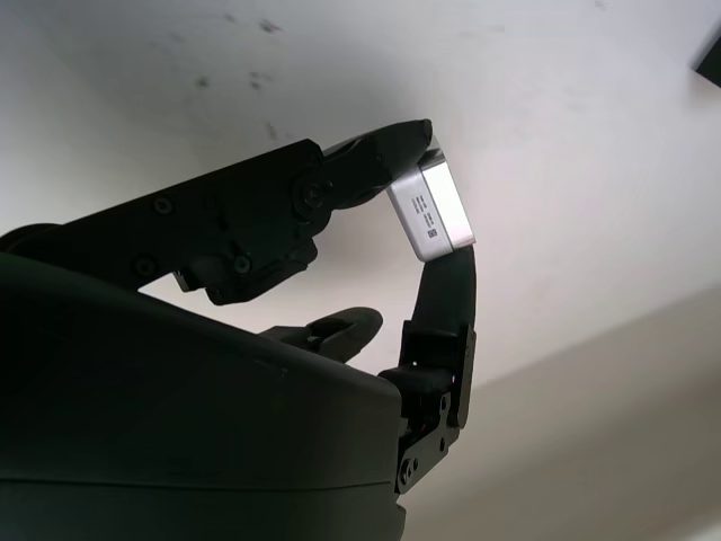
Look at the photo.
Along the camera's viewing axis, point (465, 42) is 18.8 centimeters out.
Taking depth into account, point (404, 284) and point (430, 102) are 14.7 centimeters apart.
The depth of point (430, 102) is 20.6 centimeters.
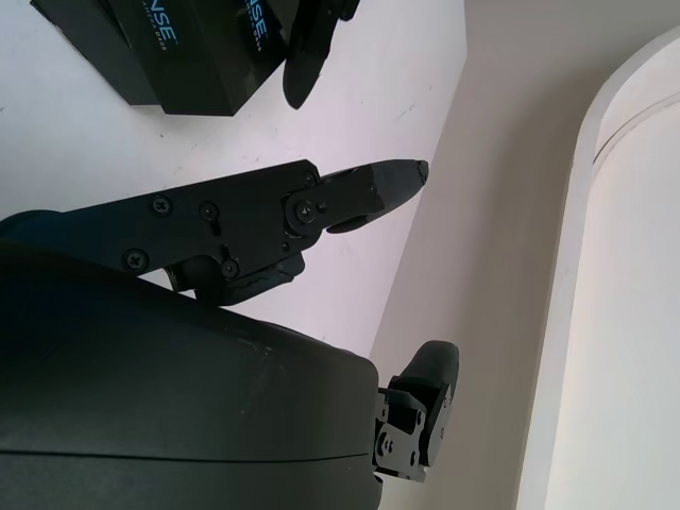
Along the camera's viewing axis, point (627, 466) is 61.1 centimeters out.
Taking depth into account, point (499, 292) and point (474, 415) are 20.6 centimeters apart.
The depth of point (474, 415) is 65.6 centimeters.
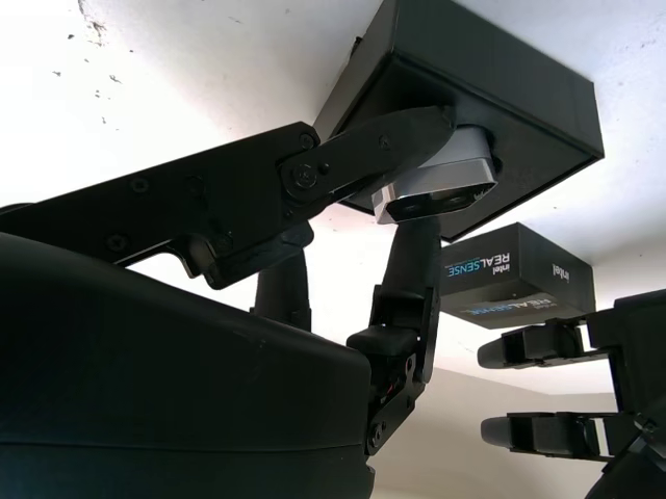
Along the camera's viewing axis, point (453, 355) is 63.4 centimeters out.
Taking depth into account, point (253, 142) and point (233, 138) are 15.6 centimeters apart.
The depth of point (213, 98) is 20.4 centimeters.
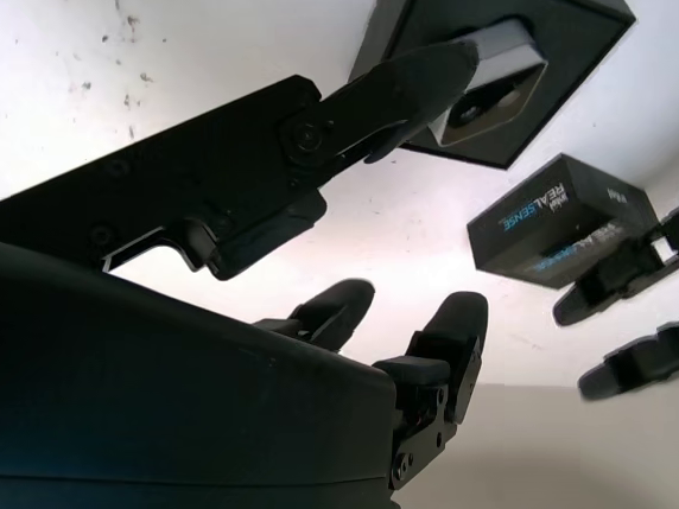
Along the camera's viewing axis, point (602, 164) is 28.0 centimeters out.
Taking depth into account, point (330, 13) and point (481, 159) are 9.7 centimeters apart.
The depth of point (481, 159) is 22.6 centimeters.
